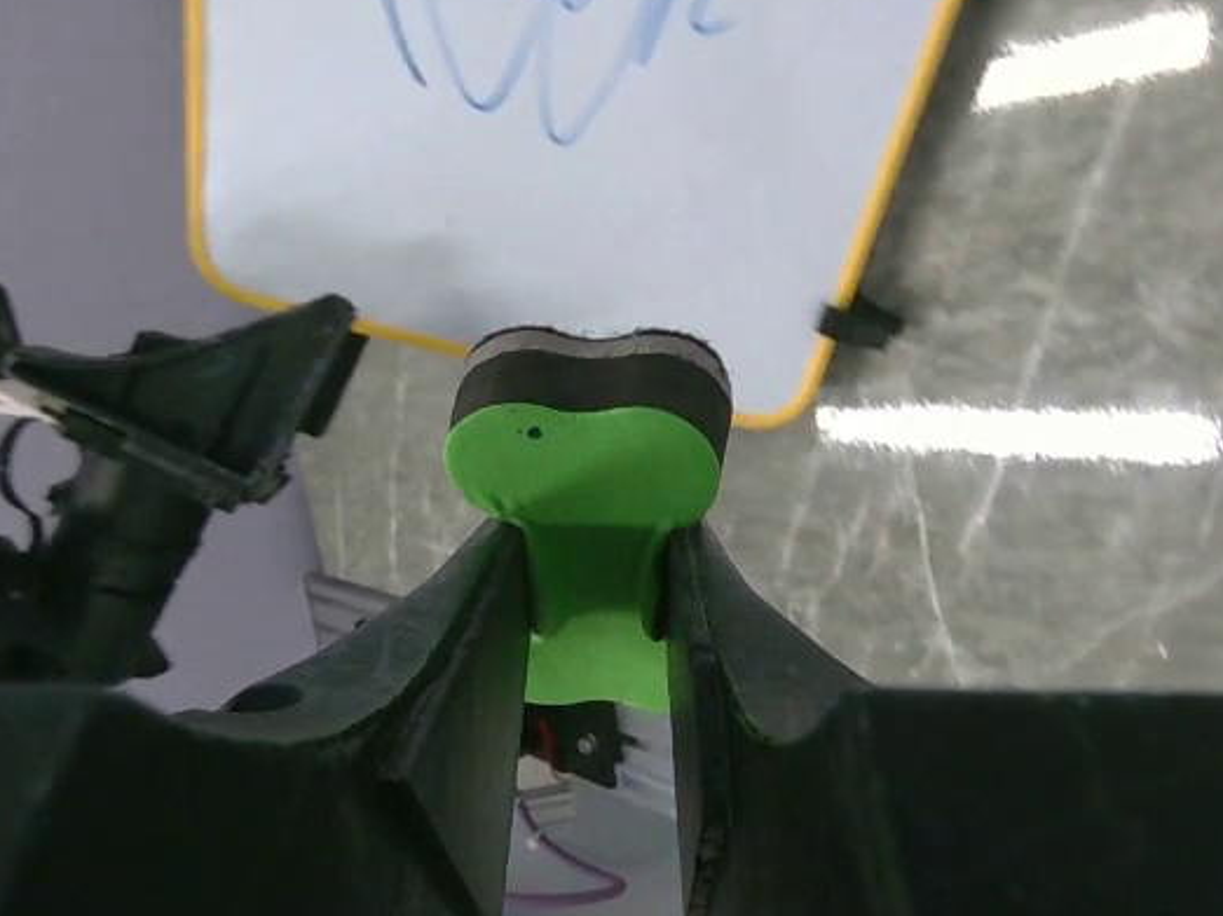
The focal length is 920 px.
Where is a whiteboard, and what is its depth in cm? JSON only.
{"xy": [579, 92], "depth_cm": 35.2}
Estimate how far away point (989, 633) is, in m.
0.402
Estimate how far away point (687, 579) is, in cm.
10.8
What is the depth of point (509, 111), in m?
0.358
